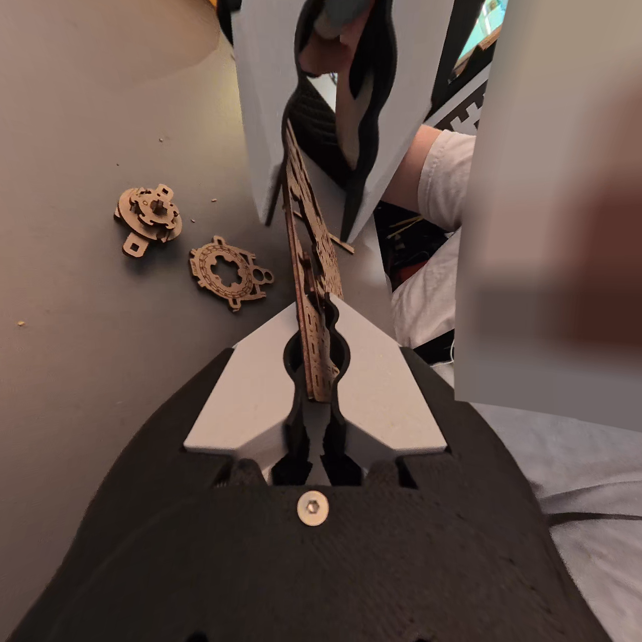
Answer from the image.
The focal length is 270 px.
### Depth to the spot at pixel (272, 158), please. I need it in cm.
10.1

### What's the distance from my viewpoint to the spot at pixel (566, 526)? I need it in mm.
219

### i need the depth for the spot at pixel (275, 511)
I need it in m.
0.050

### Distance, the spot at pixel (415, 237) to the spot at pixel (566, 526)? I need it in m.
1.774

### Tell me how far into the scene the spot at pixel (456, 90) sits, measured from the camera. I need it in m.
0.625

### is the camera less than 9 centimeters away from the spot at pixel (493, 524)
Yes.

